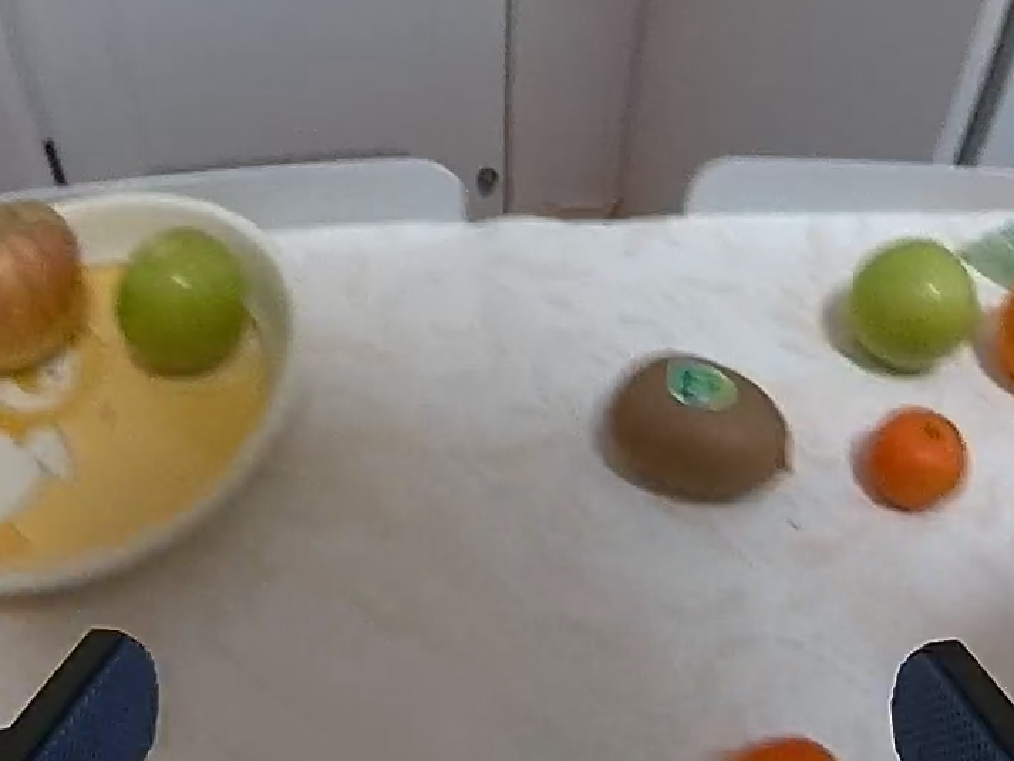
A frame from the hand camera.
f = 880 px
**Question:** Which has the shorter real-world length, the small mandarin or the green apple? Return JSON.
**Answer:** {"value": "small mandarin"}

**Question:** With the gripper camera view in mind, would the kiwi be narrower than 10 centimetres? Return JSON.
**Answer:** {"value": true}

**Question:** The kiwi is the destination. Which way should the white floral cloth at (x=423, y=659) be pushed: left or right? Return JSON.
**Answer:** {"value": "right"}

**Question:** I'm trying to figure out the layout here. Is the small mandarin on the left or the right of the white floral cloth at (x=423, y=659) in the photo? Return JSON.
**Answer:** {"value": "right"}

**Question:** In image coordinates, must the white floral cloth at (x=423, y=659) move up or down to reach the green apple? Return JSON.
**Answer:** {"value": "up"}

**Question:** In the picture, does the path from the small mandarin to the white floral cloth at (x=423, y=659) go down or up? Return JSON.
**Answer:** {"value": "down"}

